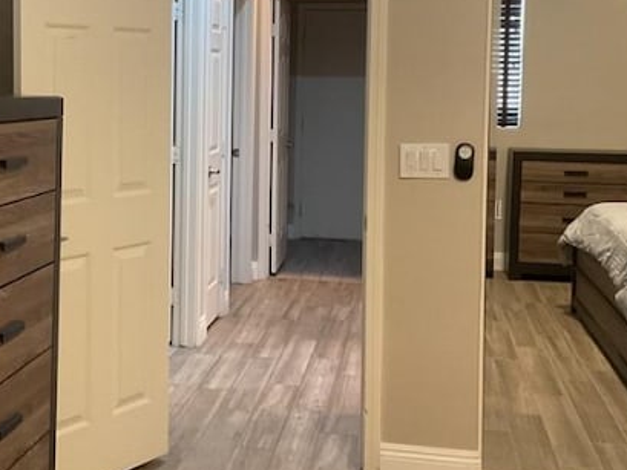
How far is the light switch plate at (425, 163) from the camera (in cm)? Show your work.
Edges: (399, 161), (451, 161)
True size: about 18.2 cm
Size in pixels = 451 - 399 = 52 px
Focal length: about 920 px
Depth = focal length * true size / size in pixels = 920 * 18.2 / 52 = 322.0 cm
